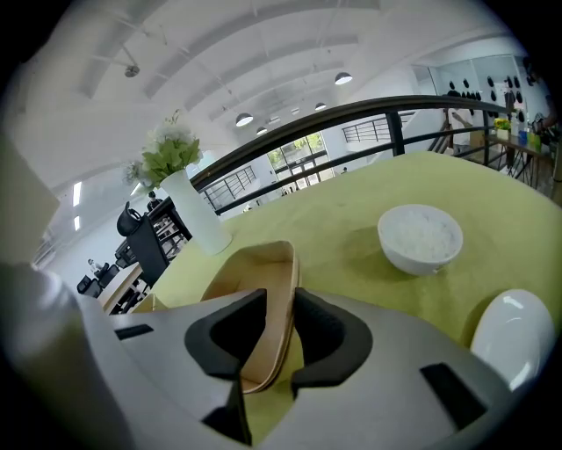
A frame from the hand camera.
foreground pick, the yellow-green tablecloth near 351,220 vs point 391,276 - Point 391,276
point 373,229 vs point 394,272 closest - Point 394,272
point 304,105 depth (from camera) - 4.139 m
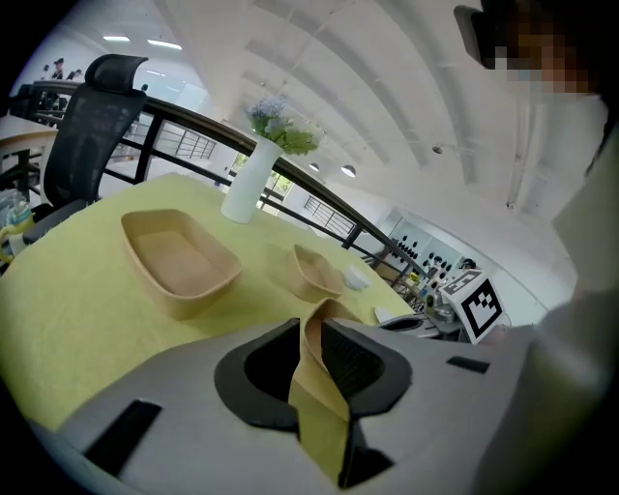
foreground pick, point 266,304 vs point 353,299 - Point 266,304
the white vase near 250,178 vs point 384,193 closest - The white vase near 250,178
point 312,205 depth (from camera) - 6.127 m
